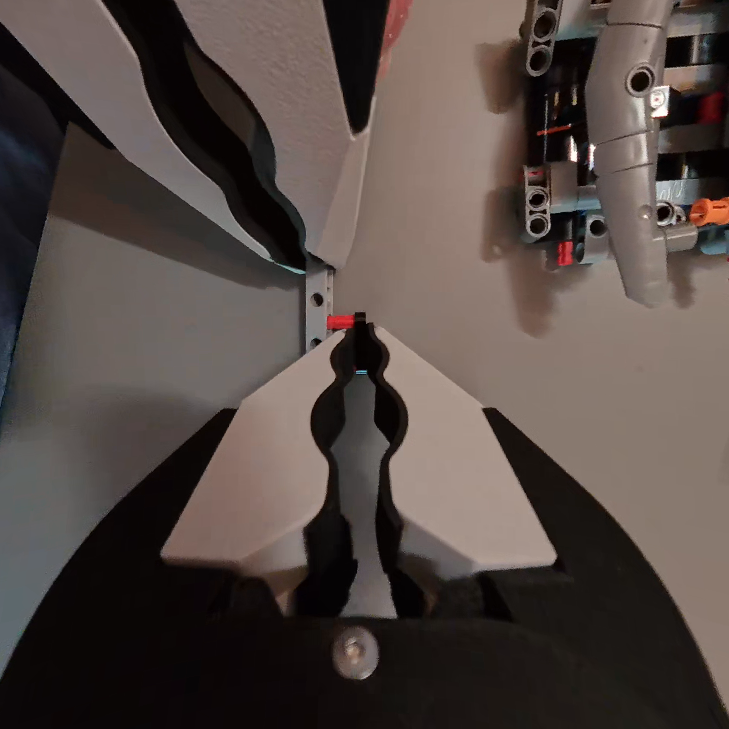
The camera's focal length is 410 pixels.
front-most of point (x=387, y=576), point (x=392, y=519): point (x=392, y=519)
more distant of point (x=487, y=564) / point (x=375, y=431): point (x=375, y=431)
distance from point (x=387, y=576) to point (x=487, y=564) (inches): 5.1
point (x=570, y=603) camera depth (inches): 2.3
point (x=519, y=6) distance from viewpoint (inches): 5.3
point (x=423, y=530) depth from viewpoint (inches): 2.7
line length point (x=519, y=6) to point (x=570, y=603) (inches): 6.7
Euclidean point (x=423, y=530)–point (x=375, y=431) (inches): 3.8
